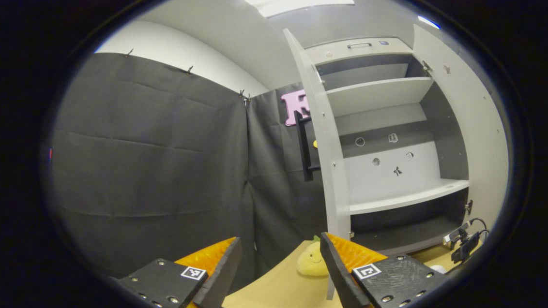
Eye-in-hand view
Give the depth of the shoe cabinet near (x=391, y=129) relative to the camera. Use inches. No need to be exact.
23 in
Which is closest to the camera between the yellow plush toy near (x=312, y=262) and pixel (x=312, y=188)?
The yellow plush toy near (x=312, y=262)
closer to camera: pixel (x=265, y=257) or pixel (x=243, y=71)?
Pixel (x=265, y=257)
